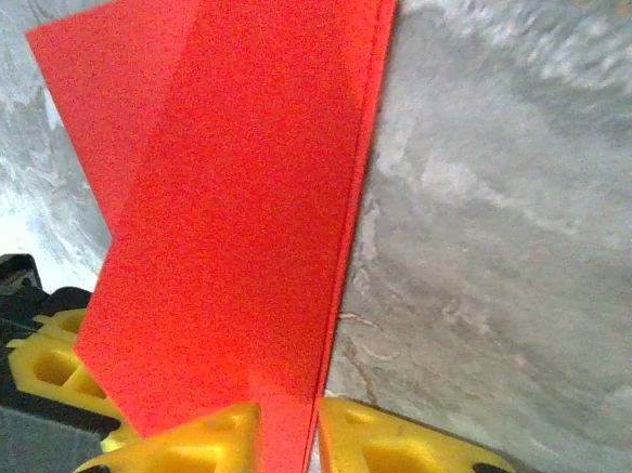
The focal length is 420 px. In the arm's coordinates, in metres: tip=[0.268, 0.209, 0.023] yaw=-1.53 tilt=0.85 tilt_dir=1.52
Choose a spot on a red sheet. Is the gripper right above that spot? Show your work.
Red sheet: pixel (214, 307)
Spot straight below the gripper: (309, 408)
Error right in the image ≈ -0.021 m
Error up in the image ≈ 0.021 m
Image right, in the arm's axes = (cos(yaw), sin(yaw)) = (cos(-1.53), sin(-1.53)) = (0.041, -0.999)
Image up, in the arm's axes = (-sin(yaw), cos(yaw)) = (0.999, 0.041)
Move = error right * image right + error up * image up = -0.021 * (0.041, -0.999) + 0.021 * (0.999, 0.041) = (0.020, 0.022) m
New position = tip + move = (0.268, 0.209) + (0.020, 0.022) = (0.288, 0.231) m
Distance to move = sqrt(0.020^2 + 0.022^2) = 0.030 m
Lined up (within 0.02 m)? 0.030 >= 0.02, so no
